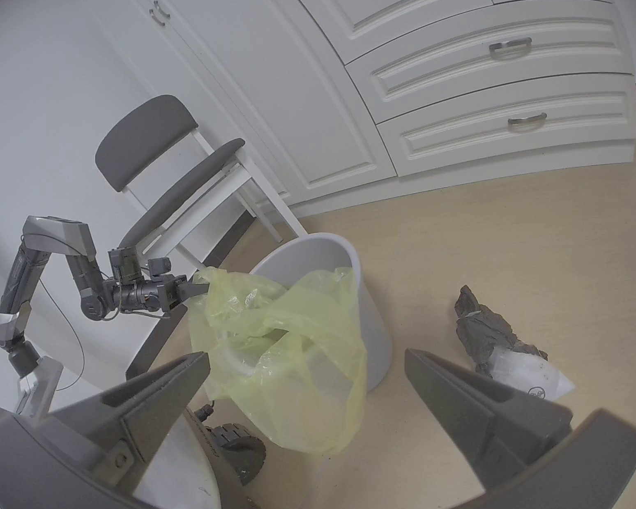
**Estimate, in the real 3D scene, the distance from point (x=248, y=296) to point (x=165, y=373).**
Best guess: 28.0 centimeters.

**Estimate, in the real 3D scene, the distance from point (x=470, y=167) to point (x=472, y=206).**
Best guess: 12.5 centimeters.

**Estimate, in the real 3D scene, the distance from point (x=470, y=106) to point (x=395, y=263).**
Best guess: 44.5 centimeters.

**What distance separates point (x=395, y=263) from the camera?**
Depth: 53.2 centimeters.

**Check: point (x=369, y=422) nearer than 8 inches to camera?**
No

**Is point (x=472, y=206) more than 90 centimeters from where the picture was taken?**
No

